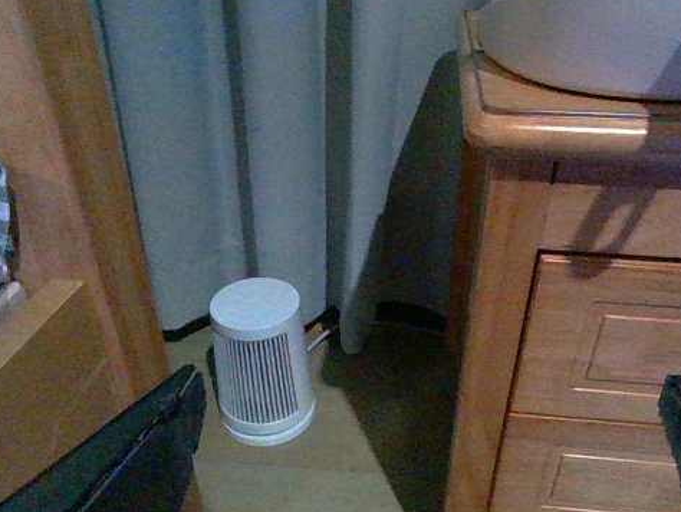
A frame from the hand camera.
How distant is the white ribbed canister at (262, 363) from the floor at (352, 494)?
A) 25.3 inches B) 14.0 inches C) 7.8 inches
C
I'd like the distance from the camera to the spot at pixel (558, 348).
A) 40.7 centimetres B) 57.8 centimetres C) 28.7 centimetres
A
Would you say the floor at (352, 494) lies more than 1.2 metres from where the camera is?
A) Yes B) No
B
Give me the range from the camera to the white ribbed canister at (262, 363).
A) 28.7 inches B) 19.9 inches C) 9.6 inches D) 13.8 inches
A
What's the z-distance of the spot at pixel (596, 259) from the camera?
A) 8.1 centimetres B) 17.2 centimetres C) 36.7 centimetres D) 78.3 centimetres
C
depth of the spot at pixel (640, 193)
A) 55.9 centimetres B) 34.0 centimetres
B
